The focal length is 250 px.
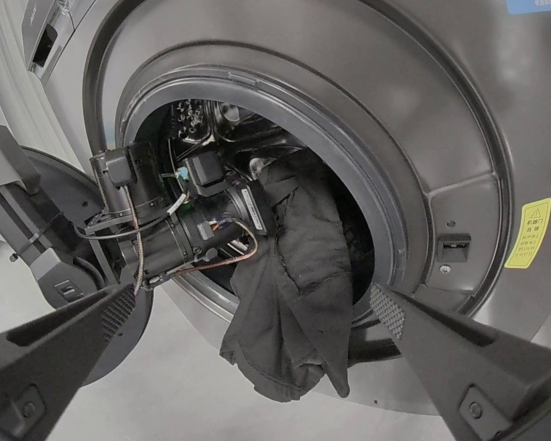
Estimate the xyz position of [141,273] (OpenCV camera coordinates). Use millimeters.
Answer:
(-113, 50, 201)

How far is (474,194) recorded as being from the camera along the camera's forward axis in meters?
0.128

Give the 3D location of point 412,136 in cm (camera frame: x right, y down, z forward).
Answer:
(7.6, -4.2, 12.4)

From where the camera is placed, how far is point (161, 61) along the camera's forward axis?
0.514ft

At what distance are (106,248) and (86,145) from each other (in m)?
0.185

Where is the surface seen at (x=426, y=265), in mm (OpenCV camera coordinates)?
(111, 37, 177)

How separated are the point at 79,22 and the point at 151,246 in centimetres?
22.4

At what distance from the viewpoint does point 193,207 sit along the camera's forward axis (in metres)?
0.224

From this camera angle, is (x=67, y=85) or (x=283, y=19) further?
(x=67, y=85)

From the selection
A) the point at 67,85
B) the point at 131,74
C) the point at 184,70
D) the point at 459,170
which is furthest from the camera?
the point at 67,85

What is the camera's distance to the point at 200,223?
22.0 cm

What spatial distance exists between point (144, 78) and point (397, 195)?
0.715 ft

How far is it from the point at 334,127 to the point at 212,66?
9.0 cm

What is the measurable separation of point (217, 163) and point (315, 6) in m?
0.169

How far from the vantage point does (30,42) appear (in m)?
0.187

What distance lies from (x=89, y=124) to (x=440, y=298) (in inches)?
16.52

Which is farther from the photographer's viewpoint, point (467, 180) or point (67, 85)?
point (67, 85)

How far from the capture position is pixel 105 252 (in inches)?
8.01

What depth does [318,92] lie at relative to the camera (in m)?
0.131

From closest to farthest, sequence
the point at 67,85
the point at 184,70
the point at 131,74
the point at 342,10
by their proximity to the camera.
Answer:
the point at 342,10
the point at 184,70
the point at 131,74
the point at 67,85

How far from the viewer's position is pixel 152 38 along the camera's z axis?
14.4 centimetres

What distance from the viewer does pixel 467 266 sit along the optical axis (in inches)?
6.31

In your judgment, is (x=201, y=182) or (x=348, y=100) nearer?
(x=348, y=100)
